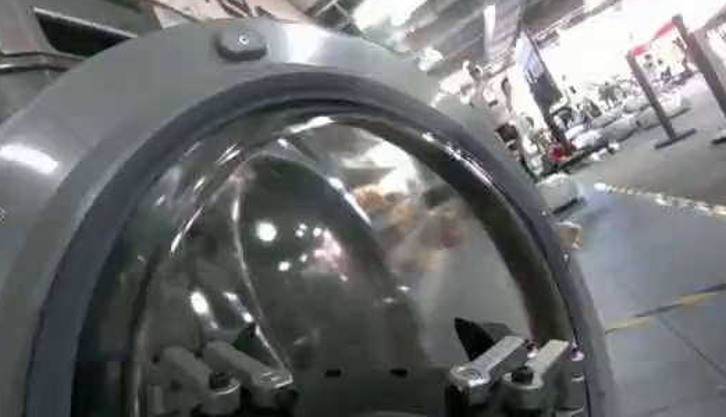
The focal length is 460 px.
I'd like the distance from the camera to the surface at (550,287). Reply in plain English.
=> The camera is 43.1 centimetres from the surface at (550,287).
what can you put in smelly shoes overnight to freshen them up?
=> baking soda
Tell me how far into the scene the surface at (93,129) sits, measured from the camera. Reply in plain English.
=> It's about 25.2 centimetres away.
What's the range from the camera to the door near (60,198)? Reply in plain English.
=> Looks like 22.8 centimetres.
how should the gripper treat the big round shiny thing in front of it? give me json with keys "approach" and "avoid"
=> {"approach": "move in slowly and touch the rim gently", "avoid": "knocking or scraping the glossy surface"}
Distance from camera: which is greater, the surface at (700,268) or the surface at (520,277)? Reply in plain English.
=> I think the surface at (700,268).
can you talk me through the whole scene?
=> a large round, glossy surface with a grey rim fills most of the view, with gripper parts along the bottom edge. off to the right there's a grey floor with striped and yellow tape, some barrier posts and a busy, cluttered area under bright lights.
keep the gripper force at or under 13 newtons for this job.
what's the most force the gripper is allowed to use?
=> it can use up to 13 newtons.
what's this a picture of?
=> it's a close-up of a grey-rimmed round appliance front with a shiny middle, seen from a gripper camera in a big indoor space.
